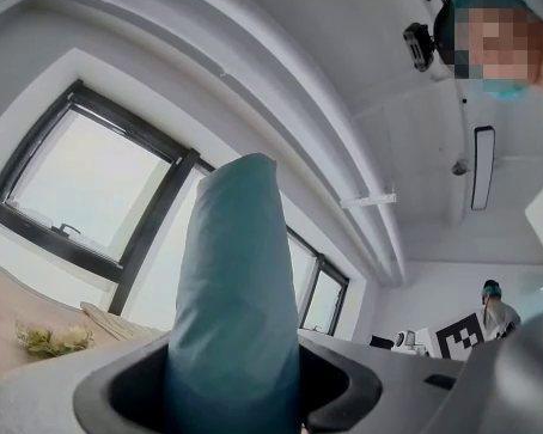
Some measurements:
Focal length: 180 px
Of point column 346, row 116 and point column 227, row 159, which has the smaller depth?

point column 346, row 116

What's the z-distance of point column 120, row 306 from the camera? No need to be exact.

0.67 m

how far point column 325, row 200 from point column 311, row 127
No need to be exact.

0.75 m

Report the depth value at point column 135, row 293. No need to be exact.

0.80 m

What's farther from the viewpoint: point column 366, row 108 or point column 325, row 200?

point column 325, row 200

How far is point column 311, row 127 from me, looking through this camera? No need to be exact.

1.04 m

